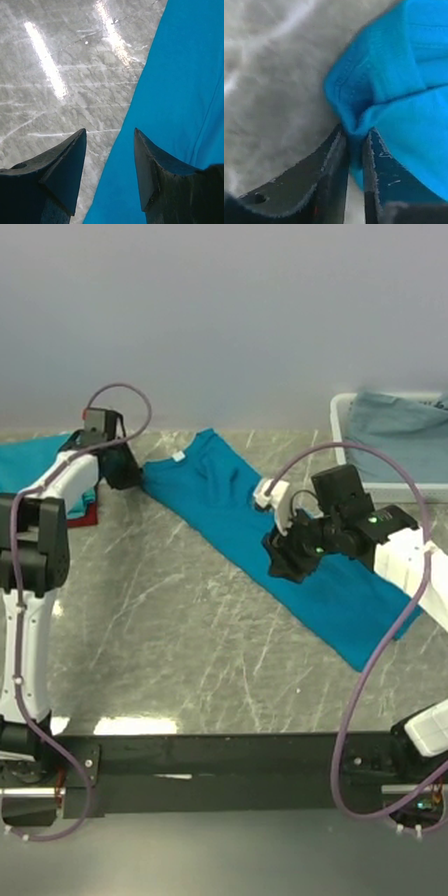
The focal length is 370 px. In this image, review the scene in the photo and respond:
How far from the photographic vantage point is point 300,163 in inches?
4.01

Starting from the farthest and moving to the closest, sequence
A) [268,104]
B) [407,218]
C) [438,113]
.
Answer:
[438,113] → [268,104] → [407,218]

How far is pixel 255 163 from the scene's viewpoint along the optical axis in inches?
5.74

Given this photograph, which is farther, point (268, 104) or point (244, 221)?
point (268, 104)

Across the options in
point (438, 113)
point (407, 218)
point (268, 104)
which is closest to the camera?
point (407, 218)

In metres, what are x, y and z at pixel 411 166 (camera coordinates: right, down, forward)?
(0.034, 0.025, 0.165)

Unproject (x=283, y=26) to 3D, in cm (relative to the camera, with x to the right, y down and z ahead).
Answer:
(-1.9, -3.1, 13.2)

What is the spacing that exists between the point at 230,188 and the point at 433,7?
109 mm

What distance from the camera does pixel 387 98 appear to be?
0.15 metres

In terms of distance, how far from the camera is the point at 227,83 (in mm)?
132

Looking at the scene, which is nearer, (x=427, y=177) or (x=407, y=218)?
(x=407, y=218)

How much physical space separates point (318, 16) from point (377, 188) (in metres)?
0.08

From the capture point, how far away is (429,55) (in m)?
0.15

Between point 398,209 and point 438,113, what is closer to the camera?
point 398,209

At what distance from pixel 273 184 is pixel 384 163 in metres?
0.03

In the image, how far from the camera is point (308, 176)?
0.09 m

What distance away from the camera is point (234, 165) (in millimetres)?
143

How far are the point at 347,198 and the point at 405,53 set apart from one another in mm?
84

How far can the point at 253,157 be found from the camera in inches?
5.69

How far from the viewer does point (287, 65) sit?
0.14 meters

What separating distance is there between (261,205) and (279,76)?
0.243ft

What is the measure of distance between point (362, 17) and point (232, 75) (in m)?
0.05

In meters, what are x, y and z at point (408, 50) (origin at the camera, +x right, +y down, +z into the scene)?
(0.029, -0.025, 0.145)
